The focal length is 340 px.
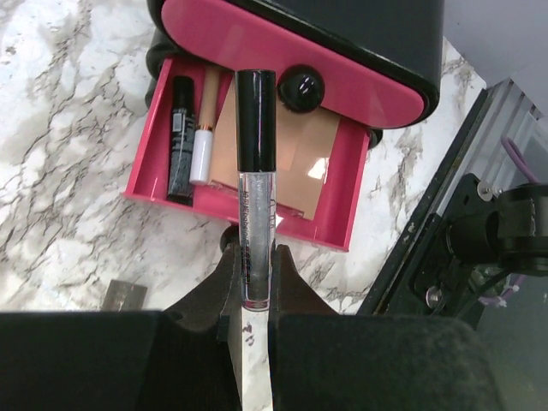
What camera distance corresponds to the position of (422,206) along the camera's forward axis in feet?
1.433

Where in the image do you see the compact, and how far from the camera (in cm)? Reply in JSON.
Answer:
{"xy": [304, 163], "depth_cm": 28.4}

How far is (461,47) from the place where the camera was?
531 mm

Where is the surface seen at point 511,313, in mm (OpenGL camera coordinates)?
(322, -143, -455)

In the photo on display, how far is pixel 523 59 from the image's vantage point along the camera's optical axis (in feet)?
1.673

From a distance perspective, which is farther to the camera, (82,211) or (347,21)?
(82,211)

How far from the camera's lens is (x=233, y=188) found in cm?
26.3

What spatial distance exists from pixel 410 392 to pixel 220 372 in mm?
39

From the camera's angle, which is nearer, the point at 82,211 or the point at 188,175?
the point at 188,175

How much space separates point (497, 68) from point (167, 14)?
55.9cm

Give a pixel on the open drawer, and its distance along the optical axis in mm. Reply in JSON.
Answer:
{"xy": [144, 163], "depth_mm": 227}

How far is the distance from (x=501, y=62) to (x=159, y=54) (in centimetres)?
54.5

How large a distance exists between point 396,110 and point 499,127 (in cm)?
40.0

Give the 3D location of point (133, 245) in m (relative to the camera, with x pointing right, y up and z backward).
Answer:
(-0.129, -0.032, -0.300)

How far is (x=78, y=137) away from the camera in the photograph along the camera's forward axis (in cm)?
29.9

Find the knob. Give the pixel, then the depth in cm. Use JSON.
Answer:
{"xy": [301, 86], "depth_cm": 20.4}

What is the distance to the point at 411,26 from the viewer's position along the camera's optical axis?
21.4 centimetres

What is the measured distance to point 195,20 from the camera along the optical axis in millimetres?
188

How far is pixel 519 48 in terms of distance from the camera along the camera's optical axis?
0.501 m

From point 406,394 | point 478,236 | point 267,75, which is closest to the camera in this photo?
point 406,394

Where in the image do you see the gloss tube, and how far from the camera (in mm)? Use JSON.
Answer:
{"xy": [256, 197], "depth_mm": 123}
